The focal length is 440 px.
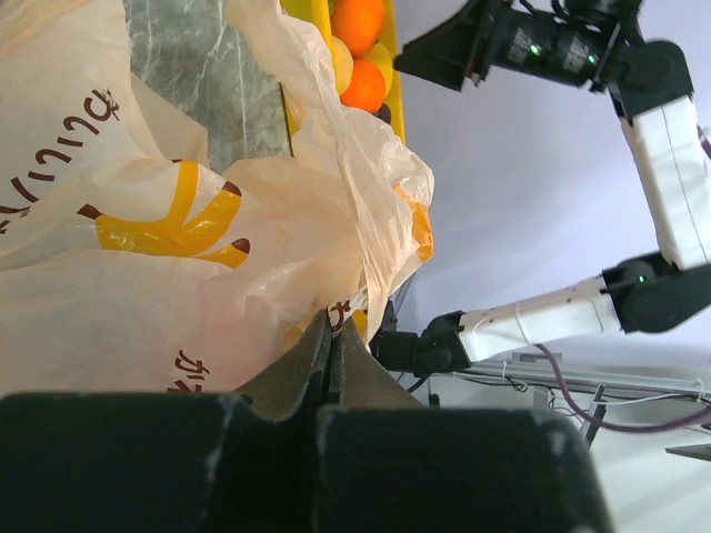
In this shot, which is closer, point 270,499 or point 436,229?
point 270,499

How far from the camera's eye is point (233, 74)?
1.182ft

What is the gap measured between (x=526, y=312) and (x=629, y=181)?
1.168 feet

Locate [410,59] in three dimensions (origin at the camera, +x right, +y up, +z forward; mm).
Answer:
(58, 217, 447)

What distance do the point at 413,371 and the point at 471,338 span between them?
0.103 meters

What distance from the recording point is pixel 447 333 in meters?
0.605

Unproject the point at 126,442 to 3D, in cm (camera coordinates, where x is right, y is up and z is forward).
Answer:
(-1.7, -1.3, 3.2)

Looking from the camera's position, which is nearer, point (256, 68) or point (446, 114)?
point (256, 68)

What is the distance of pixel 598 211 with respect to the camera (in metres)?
0.761

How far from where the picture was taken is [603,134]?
0.702m

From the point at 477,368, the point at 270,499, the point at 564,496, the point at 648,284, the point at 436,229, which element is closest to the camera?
the point at 564,496

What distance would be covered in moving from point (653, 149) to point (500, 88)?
336 millimetres

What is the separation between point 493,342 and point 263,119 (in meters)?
0.403

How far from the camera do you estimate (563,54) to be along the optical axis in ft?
1.430

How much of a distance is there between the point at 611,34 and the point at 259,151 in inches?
14.35

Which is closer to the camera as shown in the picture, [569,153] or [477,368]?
[569,153]

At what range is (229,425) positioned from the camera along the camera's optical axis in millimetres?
37

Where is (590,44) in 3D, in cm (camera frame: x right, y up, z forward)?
(23.6, 22.4, 43.0)

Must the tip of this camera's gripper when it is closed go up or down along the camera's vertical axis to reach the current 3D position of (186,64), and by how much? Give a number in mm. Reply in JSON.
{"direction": "up", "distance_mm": 164}

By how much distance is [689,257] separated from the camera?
1.510ft

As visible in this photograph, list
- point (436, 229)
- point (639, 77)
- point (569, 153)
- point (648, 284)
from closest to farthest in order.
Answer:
point (639, 77) → point (648, 284) → point (569, 153) → point (436, 229)

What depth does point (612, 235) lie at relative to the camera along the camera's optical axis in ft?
2.536

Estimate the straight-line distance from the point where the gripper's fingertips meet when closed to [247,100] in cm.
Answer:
29.4

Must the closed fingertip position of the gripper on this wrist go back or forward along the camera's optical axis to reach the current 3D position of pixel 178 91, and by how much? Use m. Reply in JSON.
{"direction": "forward", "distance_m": 0.152}

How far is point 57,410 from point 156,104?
11.51 inches

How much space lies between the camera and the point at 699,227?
45.1cm

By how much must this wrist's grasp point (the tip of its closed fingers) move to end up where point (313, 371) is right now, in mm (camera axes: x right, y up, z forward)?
(-3, -4, -57)
